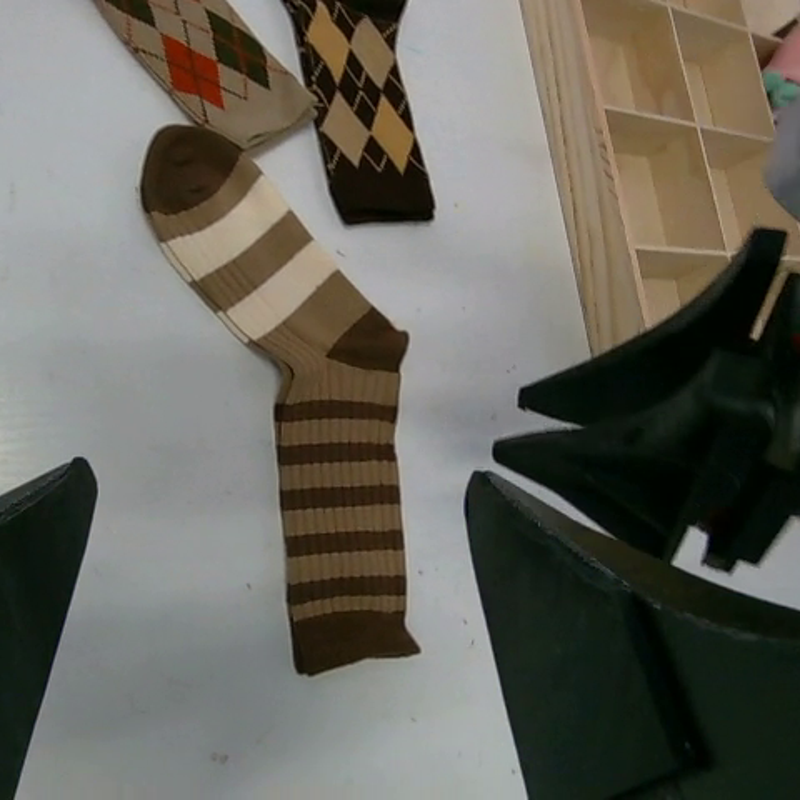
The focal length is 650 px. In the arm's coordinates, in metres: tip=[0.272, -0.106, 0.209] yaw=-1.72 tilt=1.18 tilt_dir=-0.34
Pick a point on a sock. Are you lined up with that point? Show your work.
Sock: pixel (227, 229)
Going straight down, the gripper lands at: (122, 529)
Offset right in the image ≈ 0.042 m
Offset up in the image ≈ 0.170 m
Image right, in the arm's axes = (cos(yaw), sin(yaw)) = (cos(-1.72), sin(-1.72)) = (-0.149, -0.989)
Image up, in the arm's axes = (-sin(yaw), cos(yaw)) = (0.989, -0.149)
Move = offset right × image right + offset up × image up = 0.042 × (-0.149, -0.989) + 0.170 × (0.989, -0.149) = (0.162, -0.067) m
Goal = tip + move = (0.272, -0.106) + (0.162, -0.067) = (0.434, -0.173) m
Distance to move = √(0.162² + (-0.067)²) = 0.175 m
Lined up (within 0.02 m)? 0.175 ≥ 0.02, so no
